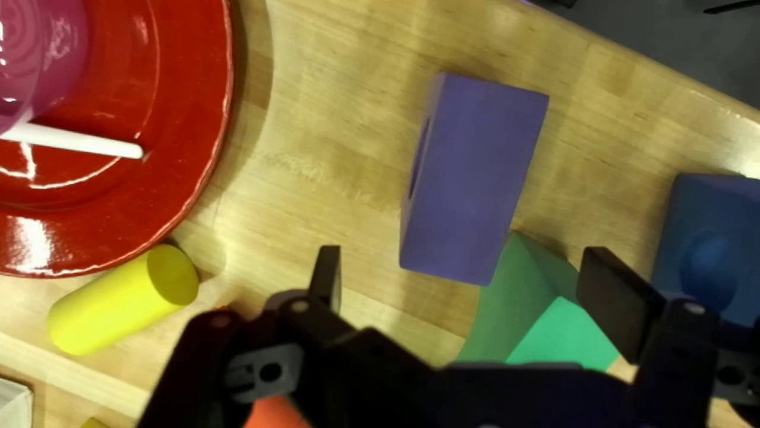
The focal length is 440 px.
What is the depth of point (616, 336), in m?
0.136
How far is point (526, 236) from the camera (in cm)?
24.0
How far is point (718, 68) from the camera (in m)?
1.126
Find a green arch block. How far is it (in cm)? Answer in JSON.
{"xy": [516, 302], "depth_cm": 19.6}
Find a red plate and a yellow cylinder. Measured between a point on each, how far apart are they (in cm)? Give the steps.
Red plate: at (186, 154), depth ≈ 22.4 cm
Yellow cylinder: at (123, 301), depth ≈ 23.2 cm
Gap in the image plane ≈ 8.5 cm
Depth gap = 23.2 - 22.4 = 0.8 cm
Distance = √(gap in the image plane² + depth gap²) = √(8.5² + 0.8²) = 8.5 cm
